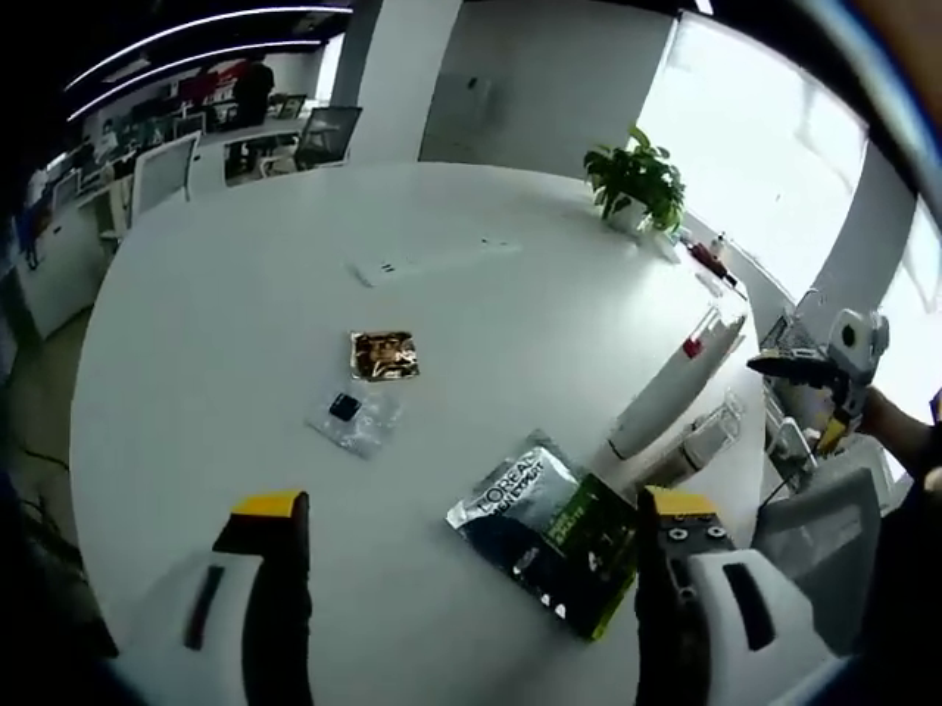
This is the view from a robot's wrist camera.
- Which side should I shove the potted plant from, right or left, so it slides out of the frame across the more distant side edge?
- right
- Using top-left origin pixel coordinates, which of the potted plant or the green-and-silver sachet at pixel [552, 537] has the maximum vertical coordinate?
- the green-and-silver sachet
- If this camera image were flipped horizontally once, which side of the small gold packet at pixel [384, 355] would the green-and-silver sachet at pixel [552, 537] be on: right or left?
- left
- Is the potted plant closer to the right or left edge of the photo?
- right
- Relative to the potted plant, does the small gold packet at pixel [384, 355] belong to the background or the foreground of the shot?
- the foreground
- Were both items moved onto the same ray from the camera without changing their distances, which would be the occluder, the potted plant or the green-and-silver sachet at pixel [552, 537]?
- the green-and-silver sachet
